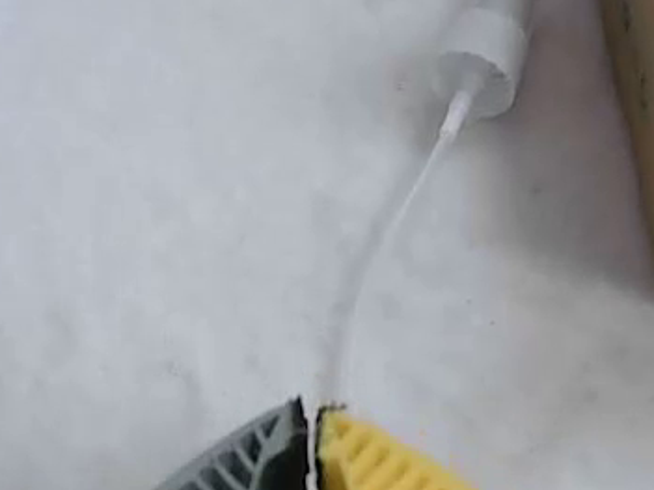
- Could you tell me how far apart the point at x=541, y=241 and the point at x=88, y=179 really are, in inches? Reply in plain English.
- The point at x=541, y=241 and the point at x=88, y=179 sit about 5 in from each other.
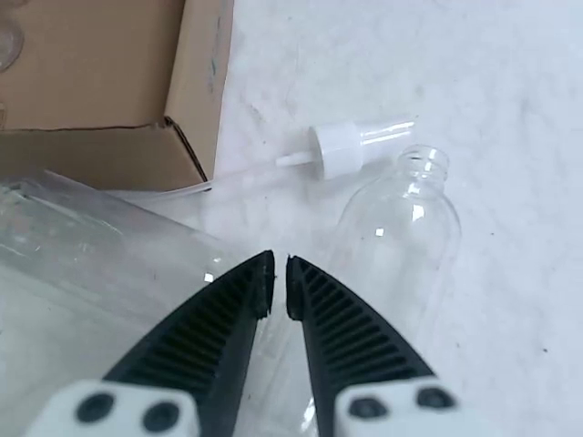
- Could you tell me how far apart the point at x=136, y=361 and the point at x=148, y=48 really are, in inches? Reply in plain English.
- The point at x=136, y=361 and the point at x=148, y=48 sit about 4 in from each other.
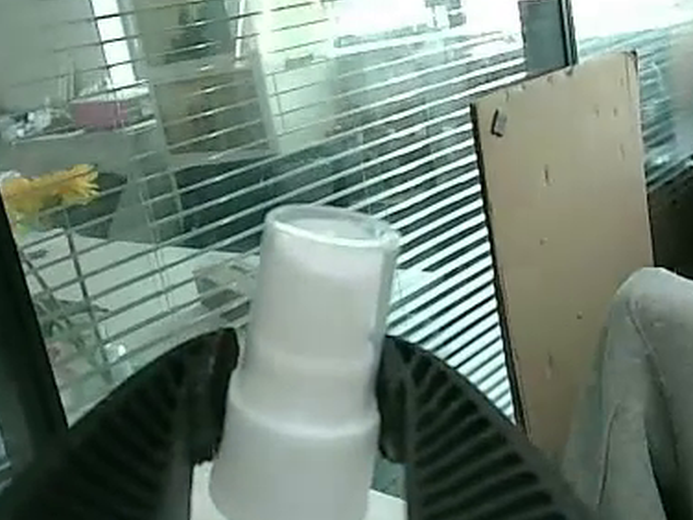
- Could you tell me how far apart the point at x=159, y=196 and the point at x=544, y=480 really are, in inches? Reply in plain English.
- The point at x=159, y=196 and the point at x=544, y=480 sit about 31 in from each other.
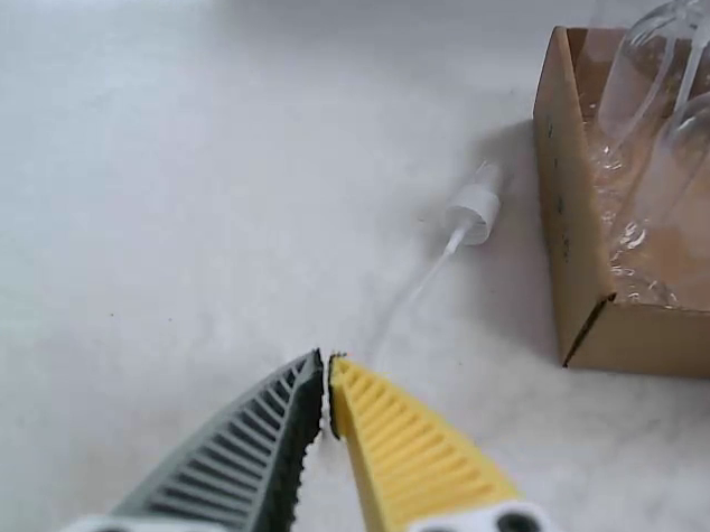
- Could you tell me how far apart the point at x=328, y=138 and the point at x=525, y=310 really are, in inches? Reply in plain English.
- The point at x=328, y=138 and the point at x=525, y=310 sit about 6 in from each other.
